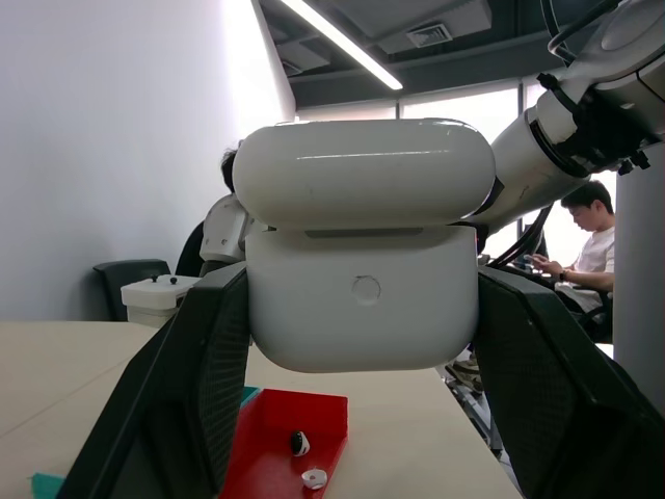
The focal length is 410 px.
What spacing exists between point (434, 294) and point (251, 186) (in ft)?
0.140

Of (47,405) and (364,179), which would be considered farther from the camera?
(47,405)

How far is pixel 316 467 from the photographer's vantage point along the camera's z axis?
0.298 meters

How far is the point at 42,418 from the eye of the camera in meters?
0.384

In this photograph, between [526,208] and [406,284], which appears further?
[526,208]

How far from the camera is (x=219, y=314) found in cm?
7.2

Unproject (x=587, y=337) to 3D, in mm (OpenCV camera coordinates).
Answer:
(41, 14, 65)

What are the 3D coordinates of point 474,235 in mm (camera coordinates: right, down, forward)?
(31, -4, 90)

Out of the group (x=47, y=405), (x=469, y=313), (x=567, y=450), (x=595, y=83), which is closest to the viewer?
(x=567, y=450)

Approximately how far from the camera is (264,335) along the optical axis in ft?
0.289

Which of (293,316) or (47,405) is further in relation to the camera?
(47,405)

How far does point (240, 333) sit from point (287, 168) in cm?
3.5

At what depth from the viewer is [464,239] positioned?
8.8 cm

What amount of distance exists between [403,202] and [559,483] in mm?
54

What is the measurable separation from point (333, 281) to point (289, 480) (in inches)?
9.72

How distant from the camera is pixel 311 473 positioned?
289 millimetres

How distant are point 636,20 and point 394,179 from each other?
254 mm

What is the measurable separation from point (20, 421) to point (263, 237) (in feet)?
1.399

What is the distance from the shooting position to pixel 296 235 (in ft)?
0.289

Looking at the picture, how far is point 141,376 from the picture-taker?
0.063m

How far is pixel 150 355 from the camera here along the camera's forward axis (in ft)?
0.215

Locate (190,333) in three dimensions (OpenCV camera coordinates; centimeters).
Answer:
(-2.3, 1.3, 6.7)

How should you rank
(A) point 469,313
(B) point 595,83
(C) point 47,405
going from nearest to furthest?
(A) point 469,313, (B) point 595,83, (C) point 47,405
